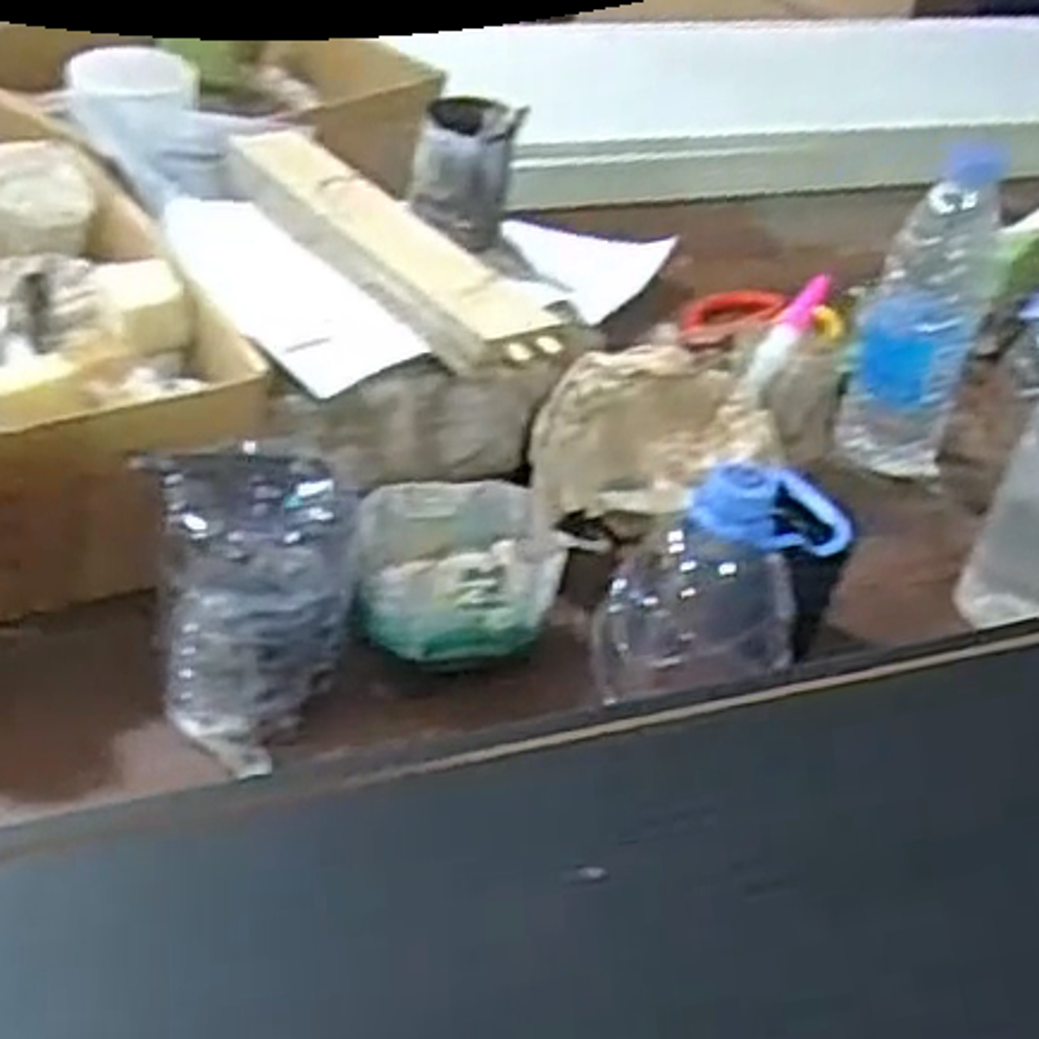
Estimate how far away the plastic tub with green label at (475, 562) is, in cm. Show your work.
Edges: (357, 559), (566, 559)
True span parallel to the image plane ≈ 10.7 cm
Span in pixels = 566 - 357 = 209 px
Focal length ≈ 1520 px
Distance = focal length * true span / span in pixels = 1520 * 10.7 / 209 = 77.8 cm
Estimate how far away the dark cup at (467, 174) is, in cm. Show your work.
Edges: (495, 99), (463, 246)
True span parallel to the image plane ≈ 9.1 cm
Span in pixels = sqrt((495 - 463)^2 + (246 - 99)^2) = 150 px
Distance = focal length * true span / span in pixels = 1520 * 9.1 / 150 = 92.2 cm
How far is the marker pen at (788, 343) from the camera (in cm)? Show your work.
Edges: (827, 273), (744, 394)
True span parallel to the image plane ≈ 8.9 cm
Span in pixels = sqrt((827 - 744)^2 + (394 - 273)^2) = 147 px
Distance = focal length * true span / span in pixels = 1520 * 8.9 / 147 = 92.0 cm
